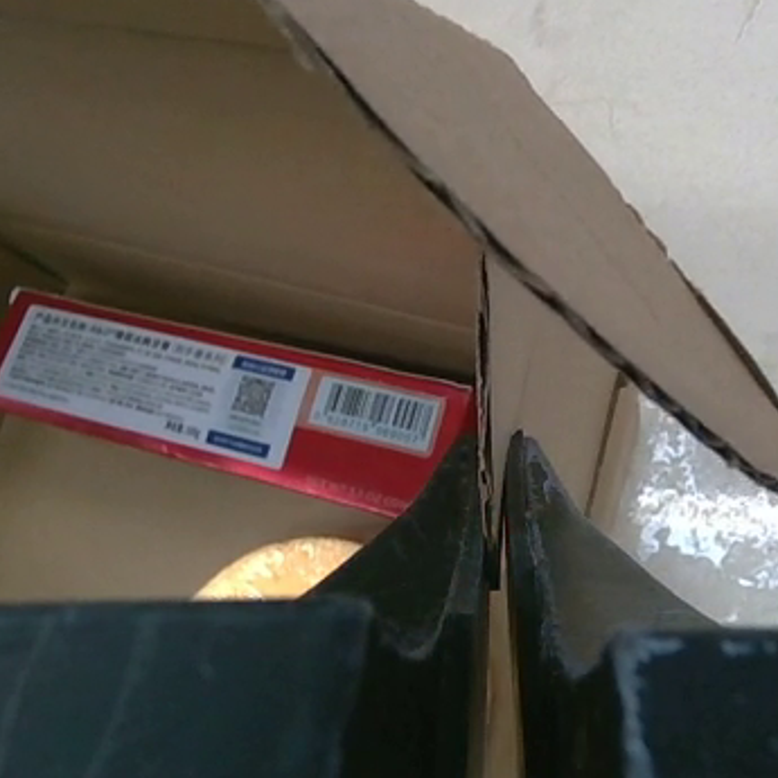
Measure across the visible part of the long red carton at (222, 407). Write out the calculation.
Physical size ≈ 4.5 cm
Edge pixels: (208, 466), (240, 339)
Size in the image = √((240 − 208)² + (466 − 339)²) = 131 px
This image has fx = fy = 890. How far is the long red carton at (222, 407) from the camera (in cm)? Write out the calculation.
Distance from the camera = focal length × physical size ÷ size in the image = 890 × 4.5 ÷ 131 = 30.6 cm
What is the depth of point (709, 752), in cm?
3.1
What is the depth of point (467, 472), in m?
0.125
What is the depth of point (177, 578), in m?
0.336
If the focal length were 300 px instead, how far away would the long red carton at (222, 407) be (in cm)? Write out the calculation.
Distance from the camera = focal length × physical size ÷ size in the image = 300 × 4.5 ÷ 131 = 10.3 cm
